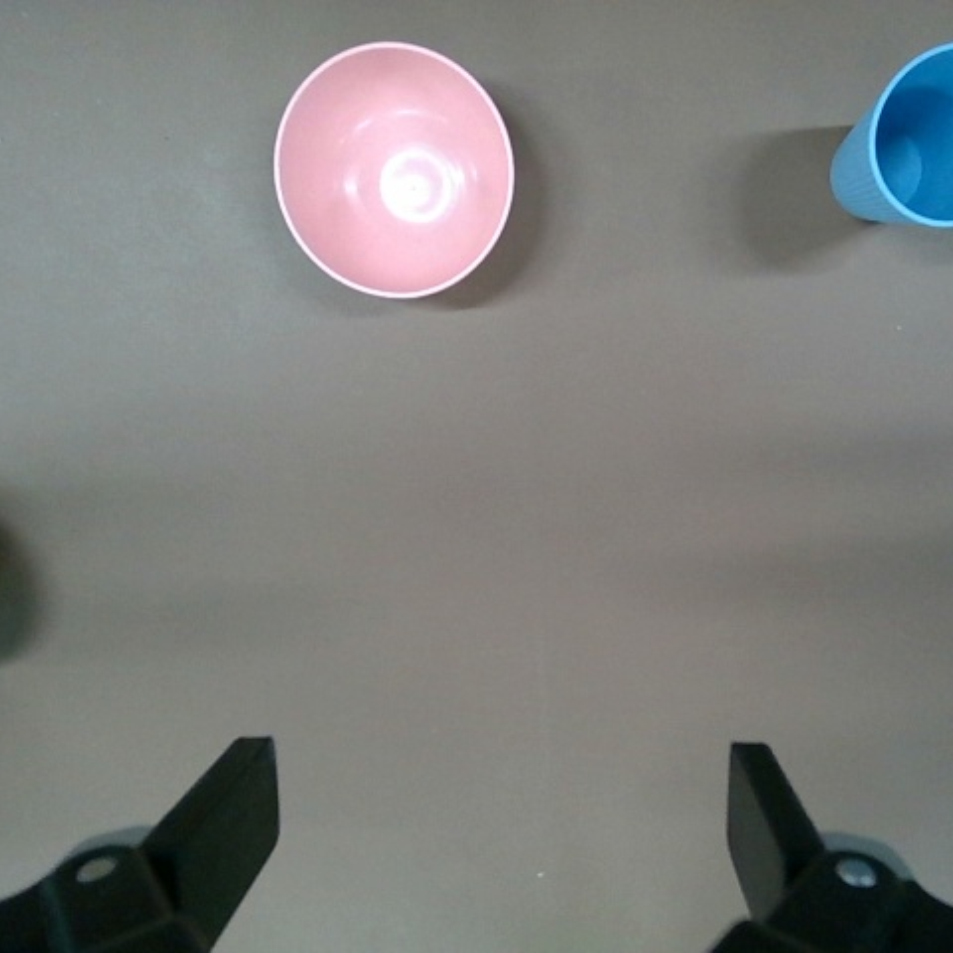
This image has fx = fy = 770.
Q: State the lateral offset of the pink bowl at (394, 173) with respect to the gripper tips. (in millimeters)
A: Left 88 mm
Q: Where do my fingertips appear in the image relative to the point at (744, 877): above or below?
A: Above
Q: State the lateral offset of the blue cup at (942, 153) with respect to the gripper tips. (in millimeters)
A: Right 235 mm
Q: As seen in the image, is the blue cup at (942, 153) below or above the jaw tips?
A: Above
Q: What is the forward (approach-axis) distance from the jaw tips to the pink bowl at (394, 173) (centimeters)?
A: 33.2 cm
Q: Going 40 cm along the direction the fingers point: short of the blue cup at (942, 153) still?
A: No
